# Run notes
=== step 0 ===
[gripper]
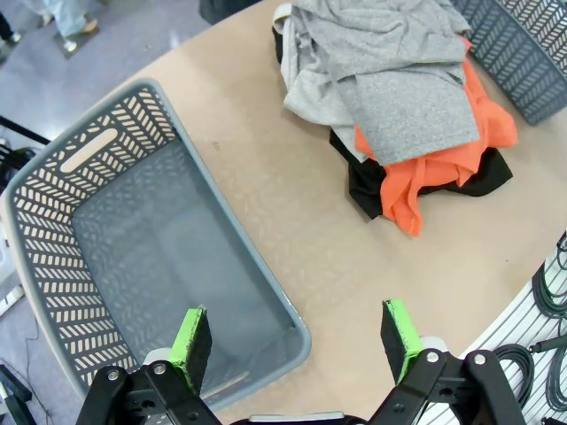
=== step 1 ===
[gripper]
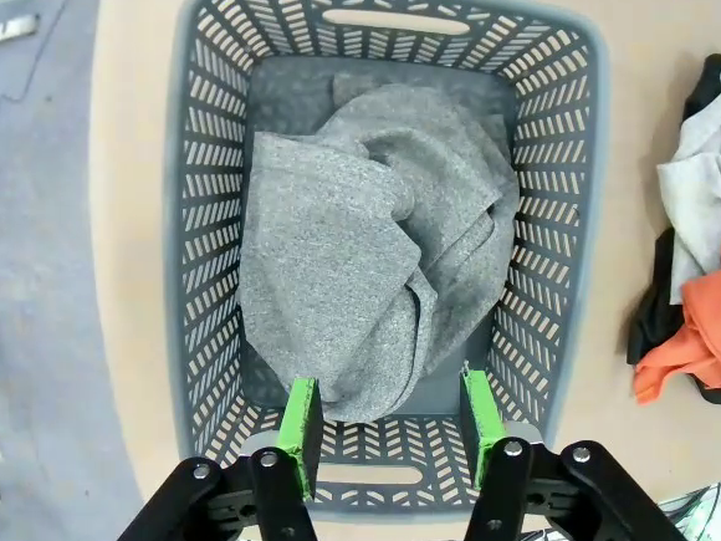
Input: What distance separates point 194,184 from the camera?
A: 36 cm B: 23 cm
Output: B
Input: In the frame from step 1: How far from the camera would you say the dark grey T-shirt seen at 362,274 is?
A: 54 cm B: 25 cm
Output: B
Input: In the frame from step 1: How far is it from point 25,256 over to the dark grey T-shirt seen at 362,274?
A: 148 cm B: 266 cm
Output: A
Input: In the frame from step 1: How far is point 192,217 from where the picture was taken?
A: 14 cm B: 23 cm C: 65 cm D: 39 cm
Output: B
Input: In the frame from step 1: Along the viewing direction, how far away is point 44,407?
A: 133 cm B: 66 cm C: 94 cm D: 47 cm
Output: A
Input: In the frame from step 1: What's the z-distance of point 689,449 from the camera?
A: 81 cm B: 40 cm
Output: B
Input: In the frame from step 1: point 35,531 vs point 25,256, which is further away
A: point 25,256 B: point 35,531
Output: B
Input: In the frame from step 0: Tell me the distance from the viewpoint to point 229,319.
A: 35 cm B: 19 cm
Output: A
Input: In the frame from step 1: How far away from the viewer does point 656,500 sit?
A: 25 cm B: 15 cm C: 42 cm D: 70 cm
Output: C
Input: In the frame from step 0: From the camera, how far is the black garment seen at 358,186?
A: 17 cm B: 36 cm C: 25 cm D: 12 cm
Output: B
